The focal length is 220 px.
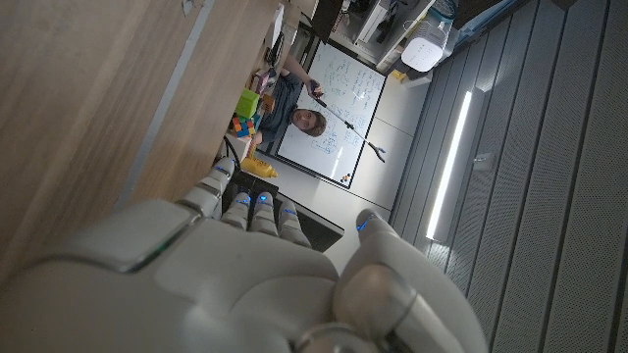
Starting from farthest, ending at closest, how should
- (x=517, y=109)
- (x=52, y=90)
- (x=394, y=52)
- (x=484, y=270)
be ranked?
1. (x=394, y=52)
2. (x=517, y=109)
3. (x=484, y=270)
4. (x=52, y=90)

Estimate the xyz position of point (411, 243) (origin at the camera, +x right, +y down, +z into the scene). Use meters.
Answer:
(0.933, 0.525, 1.990)

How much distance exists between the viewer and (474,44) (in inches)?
83.79

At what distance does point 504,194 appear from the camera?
1.397m

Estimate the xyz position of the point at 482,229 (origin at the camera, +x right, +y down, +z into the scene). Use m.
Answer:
(1.149, 0.297, 1.447)

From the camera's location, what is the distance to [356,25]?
2.144 meters

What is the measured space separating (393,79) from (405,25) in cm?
68.5

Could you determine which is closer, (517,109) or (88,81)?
(88,81)

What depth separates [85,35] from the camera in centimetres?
13.3

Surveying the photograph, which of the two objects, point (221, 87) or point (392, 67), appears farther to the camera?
point (392, 67)

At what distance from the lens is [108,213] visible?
210 mm

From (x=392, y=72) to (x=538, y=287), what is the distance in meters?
1.972

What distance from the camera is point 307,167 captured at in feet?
6.592

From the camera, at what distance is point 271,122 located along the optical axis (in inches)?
63.05

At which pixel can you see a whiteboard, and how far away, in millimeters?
[334,109], 2079 millimeters

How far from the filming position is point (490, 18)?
6.350 feet

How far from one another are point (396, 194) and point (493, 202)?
1.031 metres

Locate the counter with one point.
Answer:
[89, 89]

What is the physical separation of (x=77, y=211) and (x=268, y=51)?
2.449 ft
